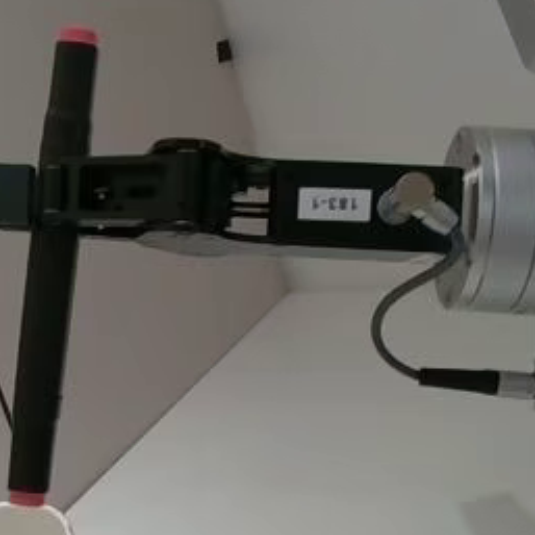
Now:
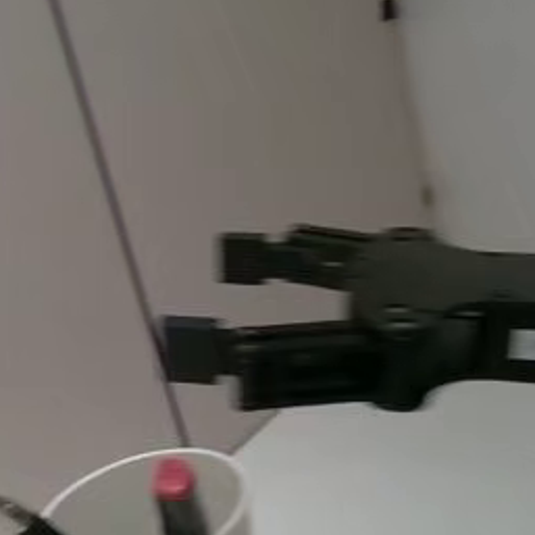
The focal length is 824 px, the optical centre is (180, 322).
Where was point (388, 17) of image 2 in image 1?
[224, 58]
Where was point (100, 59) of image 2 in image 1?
out of view
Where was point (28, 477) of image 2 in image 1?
out of view
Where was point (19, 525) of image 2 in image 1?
out of view
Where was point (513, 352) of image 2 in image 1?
moved
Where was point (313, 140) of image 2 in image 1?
hidden
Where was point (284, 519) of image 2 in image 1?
out of view
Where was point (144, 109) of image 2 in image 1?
out of view
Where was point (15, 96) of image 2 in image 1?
out of view
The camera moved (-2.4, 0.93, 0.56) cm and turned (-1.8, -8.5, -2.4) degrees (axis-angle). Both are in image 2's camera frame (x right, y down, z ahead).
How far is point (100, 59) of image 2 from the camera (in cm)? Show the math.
Match in image 1: out of view, so can't triangulate
Depth by eye: about 48.5 cm
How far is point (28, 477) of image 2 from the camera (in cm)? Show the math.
Match in image 1: out of view, so can't triangulate
Depth by eye: about 45.1 cm
